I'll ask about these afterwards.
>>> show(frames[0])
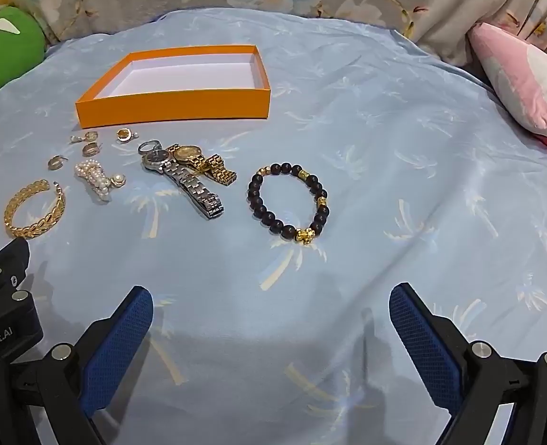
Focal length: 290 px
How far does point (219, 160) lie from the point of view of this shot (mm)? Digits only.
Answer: 209
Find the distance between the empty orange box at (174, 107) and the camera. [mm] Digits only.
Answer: 262
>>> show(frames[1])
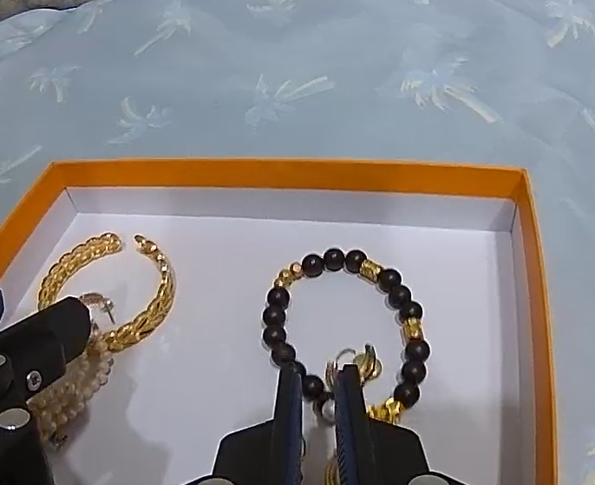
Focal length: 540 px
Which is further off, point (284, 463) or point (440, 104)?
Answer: point (440, 104)
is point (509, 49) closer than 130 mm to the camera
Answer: No
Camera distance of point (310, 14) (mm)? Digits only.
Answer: 305
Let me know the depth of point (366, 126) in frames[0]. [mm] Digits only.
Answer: 295
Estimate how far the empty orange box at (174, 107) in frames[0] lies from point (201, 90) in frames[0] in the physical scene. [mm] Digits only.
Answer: 33
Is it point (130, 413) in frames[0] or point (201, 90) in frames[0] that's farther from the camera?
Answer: point (201, 90) in frames[0]
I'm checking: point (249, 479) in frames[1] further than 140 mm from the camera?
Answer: No
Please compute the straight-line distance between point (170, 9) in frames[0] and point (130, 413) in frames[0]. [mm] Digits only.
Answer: 738
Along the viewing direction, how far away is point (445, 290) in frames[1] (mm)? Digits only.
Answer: 187
